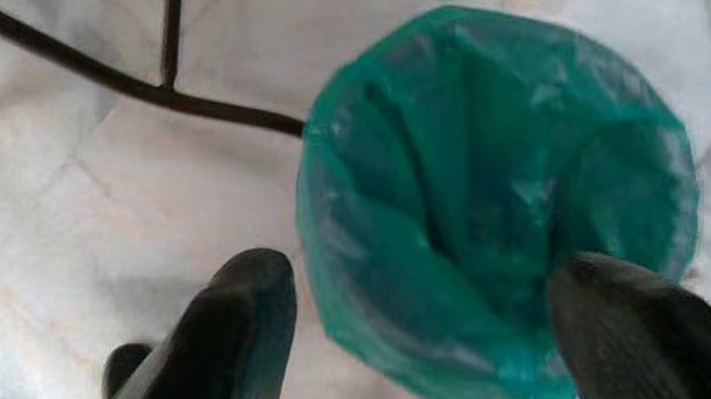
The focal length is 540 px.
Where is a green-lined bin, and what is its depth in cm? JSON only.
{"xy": [488, 208], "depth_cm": 58.2}
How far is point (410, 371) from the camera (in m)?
0.392
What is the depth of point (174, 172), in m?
0.689
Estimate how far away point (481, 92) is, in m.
0.424
